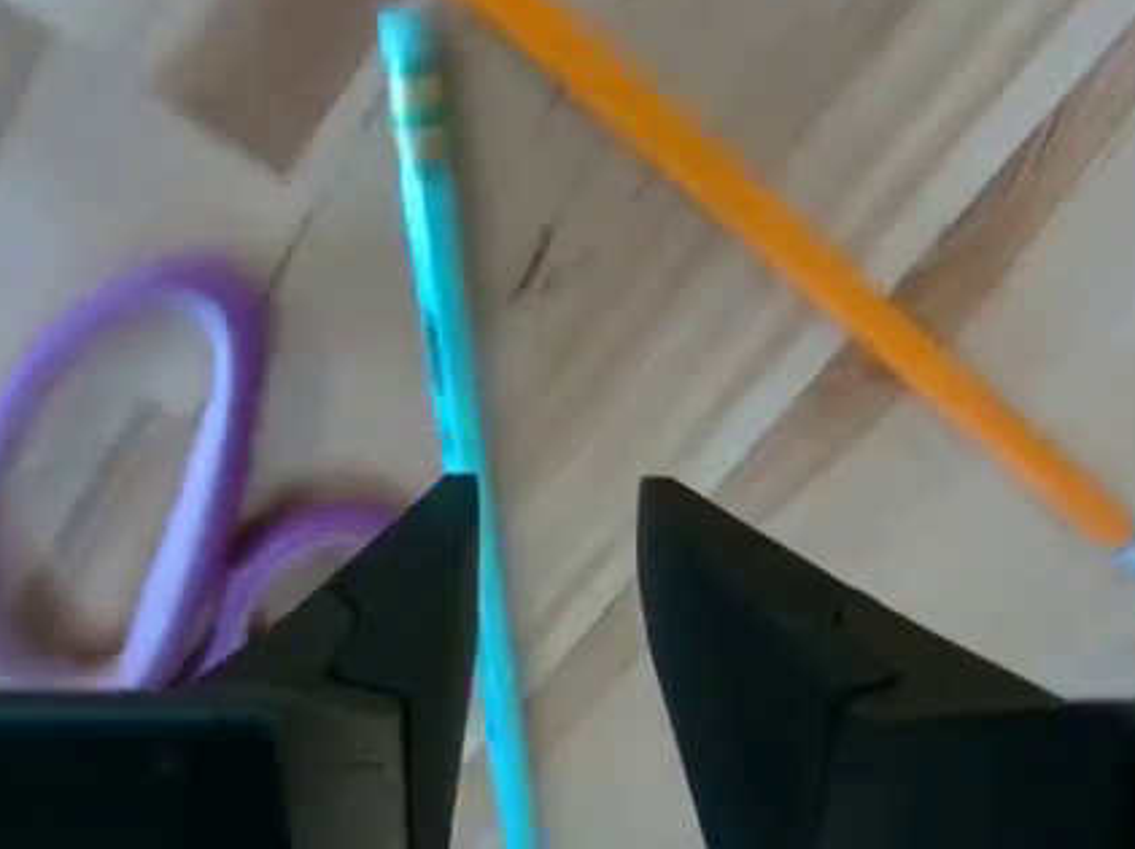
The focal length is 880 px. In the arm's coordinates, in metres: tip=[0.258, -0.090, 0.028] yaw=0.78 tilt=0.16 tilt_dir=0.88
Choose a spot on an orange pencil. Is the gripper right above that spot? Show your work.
Orange pencil: pixel (769, 222)
Going straight down, the gripper lands at: (523, 425)
Error right in the picture ≈ 0.037 m
Error up in the picture ≈ 0.032 m
Picture right, in the arm's axes = (cos(yaw), sin(yaw)) = (cos(0.78), sin(0.78)) = (0.711, 0.703)
Picture up, in the arm's axes = (-sin(yaw), cos(yaw)) = (-0.703, 0.711)
Move = error right × picture right + error up × picture up = 0.037 × (0.711, 0.703) + 0.032 × (-0.703, 0.711) = (0.004, 0.049) m
New position = tip + move = (0.258, -0.090) + (0.004, 0.049) = (0.262, -0.041) m
Length of the move = √(0.004² + 0.049²) = 0.049 m
Lined up (within 0.02 m)? 0.049 ≥ 0.02, so no
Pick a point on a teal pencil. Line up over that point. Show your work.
Teal pencil: pixel (440, 378)
Going straight down, the gripper lands at: (523, 425)
Error right in the picture ≈ -0.013 m
Error up in the picture ≈ 0.009 m
Picture right, in the arm's axes = (cos(yaw), sin(yaw)) = (cos(0.78), sin(0.78)) = (0.711, 0.703)
Picture up, in the arm's axes = (-sin(yaw), cos(yaw)) = (-0.703, 0.711)
Move = error right × picture right + error up × picture up = -0.013 × (0.711, 0.703) + 0.009 × (-0.703, 0.711) = (-0.016, -0.003) m
New position = tip + move = (0.258, -0.090) + (-0.016, -0.003) = (0.242, -0.093) m
Length of the move = √((-0.016)² + (-0.003)²) = 0.016 m
Already lined up (within 0.02 m)? 0.016 < 0.02, so yes
